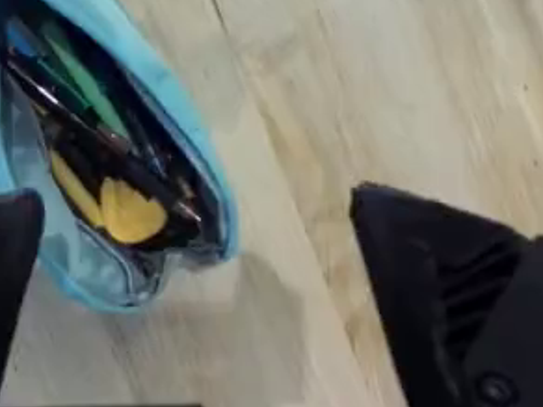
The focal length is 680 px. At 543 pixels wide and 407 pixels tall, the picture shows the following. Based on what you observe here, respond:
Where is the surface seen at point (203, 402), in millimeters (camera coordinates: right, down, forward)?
(-42, 119, 414)

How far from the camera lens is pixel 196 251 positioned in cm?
39.3

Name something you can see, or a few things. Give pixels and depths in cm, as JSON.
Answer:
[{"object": "open bag", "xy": [95, 138], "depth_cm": 36.2}]

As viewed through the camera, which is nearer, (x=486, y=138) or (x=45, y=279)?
(x=45, y=279)

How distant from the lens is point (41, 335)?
0.386m

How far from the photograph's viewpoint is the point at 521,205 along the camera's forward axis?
0.492 m

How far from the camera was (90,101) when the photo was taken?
0.365m

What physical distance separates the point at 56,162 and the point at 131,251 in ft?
0.211

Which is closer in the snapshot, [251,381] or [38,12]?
[38,12]

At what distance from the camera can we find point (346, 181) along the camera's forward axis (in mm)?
451

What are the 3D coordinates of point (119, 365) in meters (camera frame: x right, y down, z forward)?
(-0.089, 0.095, 0.399)

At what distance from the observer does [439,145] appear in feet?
1.555

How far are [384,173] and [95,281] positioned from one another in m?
0.214

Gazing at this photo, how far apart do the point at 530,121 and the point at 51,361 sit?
1.180ft

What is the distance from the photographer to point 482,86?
1.599 feet

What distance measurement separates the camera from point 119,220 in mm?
368

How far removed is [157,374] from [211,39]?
0.209m
